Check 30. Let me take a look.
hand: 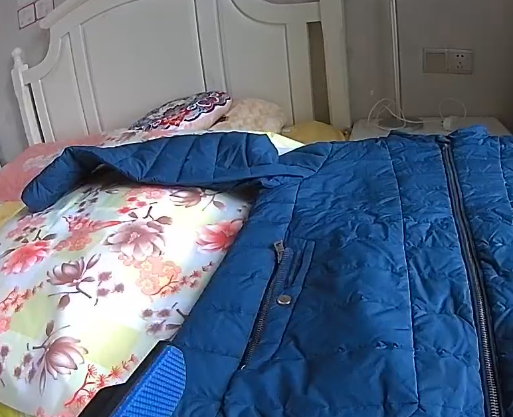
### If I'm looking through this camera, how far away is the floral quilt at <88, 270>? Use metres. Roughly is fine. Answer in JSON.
{"answer_m": 0.44}

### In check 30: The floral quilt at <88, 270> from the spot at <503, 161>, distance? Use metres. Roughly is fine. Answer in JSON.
{"answer_m": 0.61}

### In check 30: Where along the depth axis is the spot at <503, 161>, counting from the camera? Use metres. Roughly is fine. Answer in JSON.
{"answer_m": 0.56}

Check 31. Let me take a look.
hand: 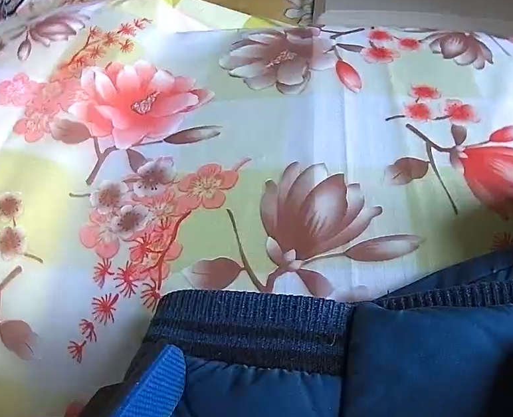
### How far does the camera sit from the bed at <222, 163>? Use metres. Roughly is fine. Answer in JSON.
{"answer_m": 0.21}

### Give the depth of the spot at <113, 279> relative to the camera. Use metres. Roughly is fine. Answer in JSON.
{"answer_m": 0.18}

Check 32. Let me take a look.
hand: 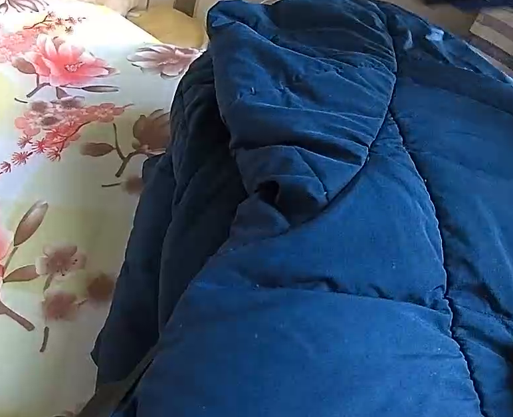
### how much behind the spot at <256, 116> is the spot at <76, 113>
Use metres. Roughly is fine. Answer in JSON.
{"answer_m": 0.17}

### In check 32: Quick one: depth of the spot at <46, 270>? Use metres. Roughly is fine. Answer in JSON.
{"answer_m": 0.18}

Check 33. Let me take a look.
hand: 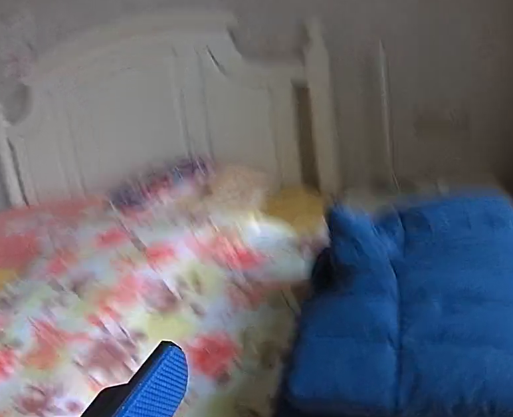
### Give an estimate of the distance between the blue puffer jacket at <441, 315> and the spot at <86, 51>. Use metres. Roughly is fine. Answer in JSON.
{"answer_m": 1.56}

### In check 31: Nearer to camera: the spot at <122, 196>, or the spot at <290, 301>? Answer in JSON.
{"answer": "spot at <290, 301>"}

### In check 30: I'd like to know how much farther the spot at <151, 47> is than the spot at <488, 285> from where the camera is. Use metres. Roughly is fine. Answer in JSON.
{"answer_m": 1.18}

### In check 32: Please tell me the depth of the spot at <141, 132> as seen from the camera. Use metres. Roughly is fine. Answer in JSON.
{"answer_m": 0.28}

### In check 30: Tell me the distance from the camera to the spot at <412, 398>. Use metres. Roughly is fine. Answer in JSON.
{"answer_m": 0.23}

